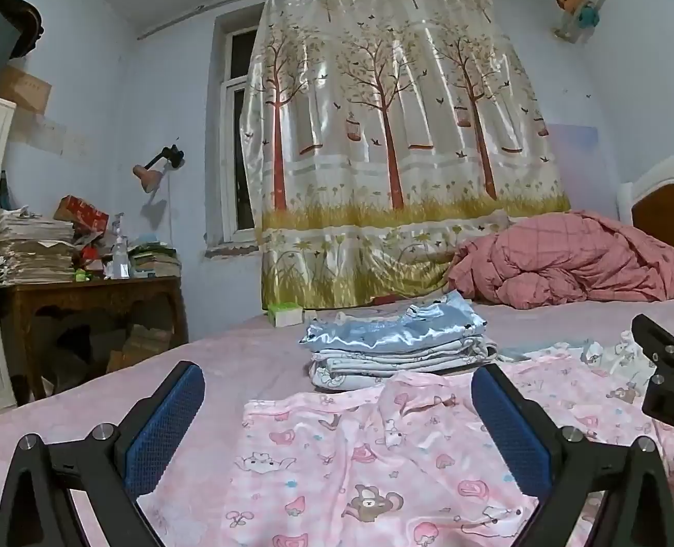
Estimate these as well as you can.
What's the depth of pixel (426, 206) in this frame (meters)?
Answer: 1.27 m
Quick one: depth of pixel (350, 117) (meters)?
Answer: 1.31 m
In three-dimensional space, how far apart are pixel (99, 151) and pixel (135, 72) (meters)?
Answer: 0.69 m
